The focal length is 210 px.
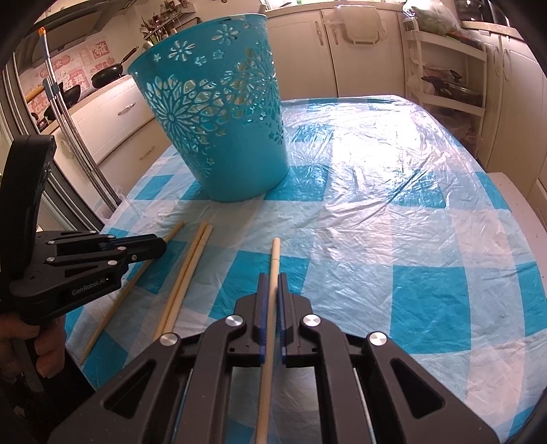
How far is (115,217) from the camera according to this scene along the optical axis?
25.5 centimetres

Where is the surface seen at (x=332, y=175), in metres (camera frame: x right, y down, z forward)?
(0.057, -0.051, 0.192)

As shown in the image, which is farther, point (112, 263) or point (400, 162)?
point (400, 162)

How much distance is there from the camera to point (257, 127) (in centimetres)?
15.3

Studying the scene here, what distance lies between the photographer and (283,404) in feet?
0.26

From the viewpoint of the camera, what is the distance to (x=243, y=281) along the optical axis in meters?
0.14

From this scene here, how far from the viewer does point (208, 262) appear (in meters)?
0.16

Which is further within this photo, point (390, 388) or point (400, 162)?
point (400, 162)

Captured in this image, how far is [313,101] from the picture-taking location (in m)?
0.34

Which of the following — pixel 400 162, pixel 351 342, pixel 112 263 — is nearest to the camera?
pixel 351 342

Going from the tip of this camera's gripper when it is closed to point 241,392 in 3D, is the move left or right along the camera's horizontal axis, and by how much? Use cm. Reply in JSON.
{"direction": "left", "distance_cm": 1.9}

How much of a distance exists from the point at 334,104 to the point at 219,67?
11.02 inches

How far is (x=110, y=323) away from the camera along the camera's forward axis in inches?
5.27

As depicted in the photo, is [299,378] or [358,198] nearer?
[299,378]

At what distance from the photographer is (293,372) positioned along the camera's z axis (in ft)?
0.30

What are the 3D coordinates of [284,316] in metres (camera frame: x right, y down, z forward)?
(0.005, 0.038, 0.084)

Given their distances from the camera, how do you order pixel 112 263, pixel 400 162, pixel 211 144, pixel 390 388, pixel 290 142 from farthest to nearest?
pixel 290 142 → pixel 400 162 → pixel 211 144 → pixel 112 263 → pixel 390 388

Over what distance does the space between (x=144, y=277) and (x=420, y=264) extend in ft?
0.72

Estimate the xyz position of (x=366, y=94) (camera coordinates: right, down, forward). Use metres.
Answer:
(0.480, -0.694, 0.842)

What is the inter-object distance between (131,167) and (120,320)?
3.998 feet

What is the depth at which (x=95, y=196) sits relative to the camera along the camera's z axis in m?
0.77

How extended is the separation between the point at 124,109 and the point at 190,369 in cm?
134.5

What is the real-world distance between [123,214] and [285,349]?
298 millimetres

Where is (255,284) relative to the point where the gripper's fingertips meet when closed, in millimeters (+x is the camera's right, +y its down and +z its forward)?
(-13, 1, 7)

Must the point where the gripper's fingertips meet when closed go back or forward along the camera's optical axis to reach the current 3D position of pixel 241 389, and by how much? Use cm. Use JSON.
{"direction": "back", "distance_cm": 4.0}

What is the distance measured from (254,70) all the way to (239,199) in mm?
118

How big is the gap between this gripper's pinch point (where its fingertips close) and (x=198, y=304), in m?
0.06
